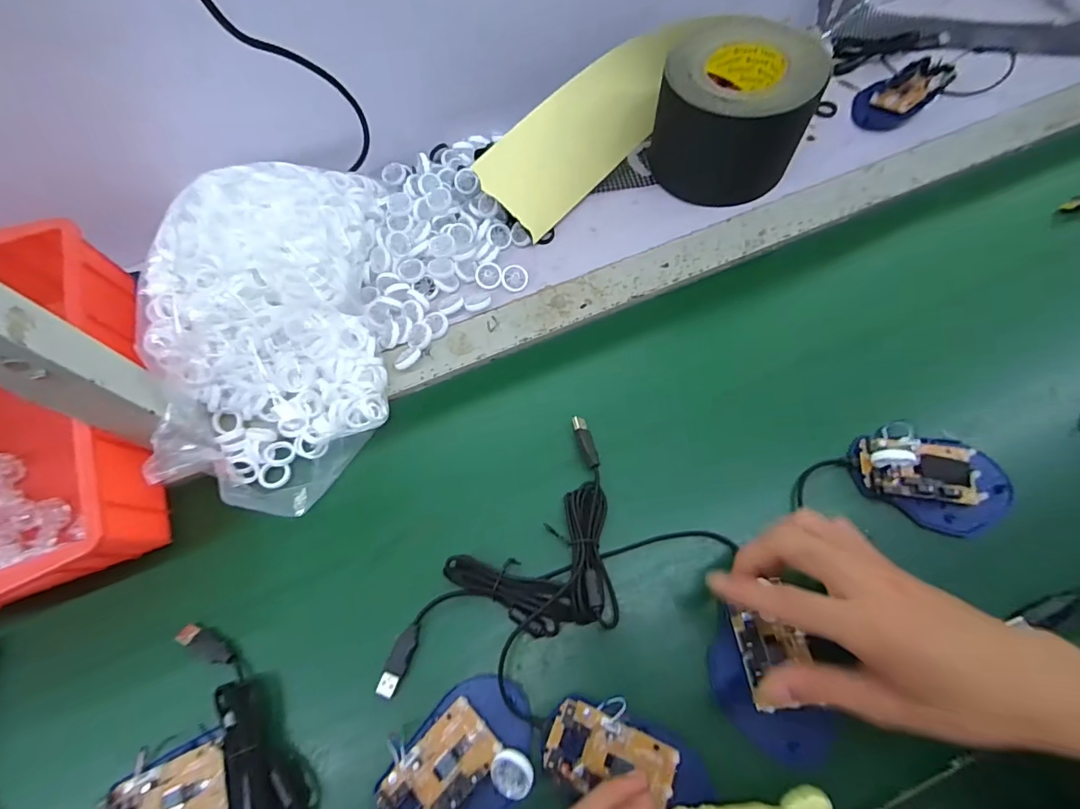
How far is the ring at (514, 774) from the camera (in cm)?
30.1
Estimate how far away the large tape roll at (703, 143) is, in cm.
47.7
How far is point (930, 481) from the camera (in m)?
0.343
